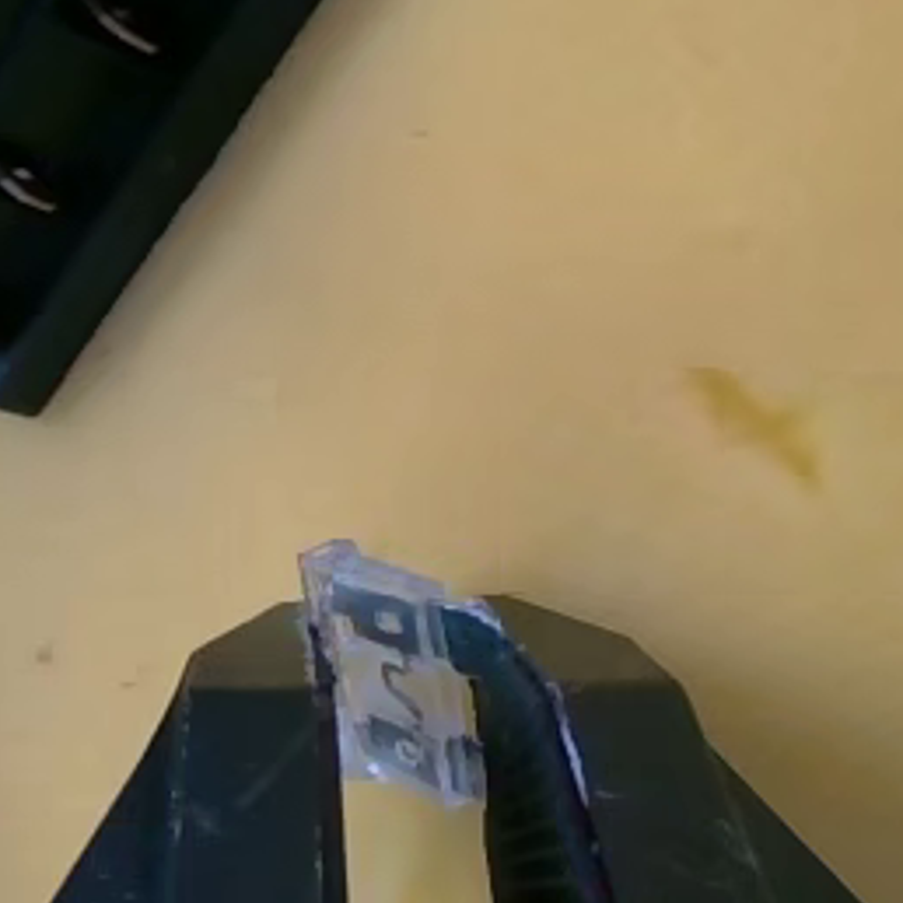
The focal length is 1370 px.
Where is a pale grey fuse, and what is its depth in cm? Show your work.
Pixel: (404, 691)
Opposite edges: (377, 562), (407, 784)
Span in the image = sqrt((407 - 377)^2 + (784 - 562)^2) = 224 px
True span: about 1.7 cm
Distance from the camera = focal length * true span / span in the image = 1370 * 1.7 / 224 = 10.4 cm
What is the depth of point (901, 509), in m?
0.084
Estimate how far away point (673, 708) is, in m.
0.082
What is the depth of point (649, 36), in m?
0.101
